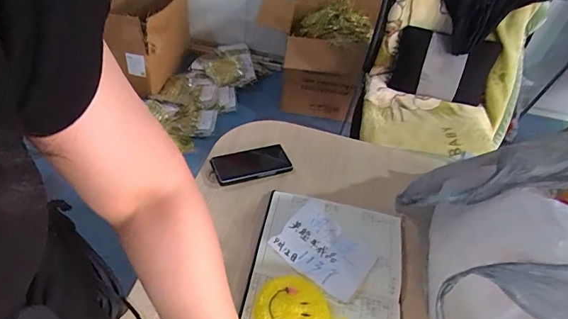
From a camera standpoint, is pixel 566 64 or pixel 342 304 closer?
pixel 342 304

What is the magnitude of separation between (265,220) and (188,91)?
1286mm

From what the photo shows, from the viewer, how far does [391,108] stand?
56.82 inches

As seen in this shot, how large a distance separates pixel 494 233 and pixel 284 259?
0.329m

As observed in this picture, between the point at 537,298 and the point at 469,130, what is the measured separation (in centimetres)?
107.0

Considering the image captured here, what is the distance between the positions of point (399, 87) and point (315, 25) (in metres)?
0.589

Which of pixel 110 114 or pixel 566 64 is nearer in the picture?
pixel 110 114

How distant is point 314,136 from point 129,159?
25.44 inches

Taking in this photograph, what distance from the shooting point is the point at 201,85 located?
2.040 m

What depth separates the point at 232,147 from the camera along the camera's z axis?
877mm

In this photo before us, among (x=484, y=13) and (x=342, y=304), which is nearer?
(x=342, y=304)

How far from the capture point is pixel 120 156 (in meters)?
0.331

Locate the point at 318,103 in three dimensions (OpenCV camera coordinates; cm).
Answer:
(16.4, -27.4, 198.5)

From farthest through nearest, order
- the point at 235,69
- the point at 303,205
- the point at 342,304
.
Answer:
the point at 235,69 > the point at 303,205 > the point at 342,304

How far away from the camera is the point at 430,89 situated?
58.71 inches

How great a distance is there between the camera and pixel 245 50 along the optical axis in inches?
86.66

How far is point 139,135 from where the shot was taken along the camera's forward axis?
1.126 ft

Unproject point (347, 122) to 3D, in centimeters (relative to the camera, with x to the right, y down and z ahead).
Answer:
(29.9, -17.4, 195.6)

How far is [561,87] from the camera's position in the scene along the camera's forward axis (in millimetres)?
2221

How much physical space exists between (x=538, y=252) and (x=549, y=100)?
2182mm

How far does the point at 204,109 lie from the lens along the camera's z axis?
1877 mm

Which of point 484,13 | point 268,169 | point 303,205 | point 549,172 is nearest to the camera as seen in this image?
point 549,172

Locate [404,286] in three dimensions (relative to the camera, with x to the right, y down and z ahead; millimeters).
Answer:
(210, 223, 723)
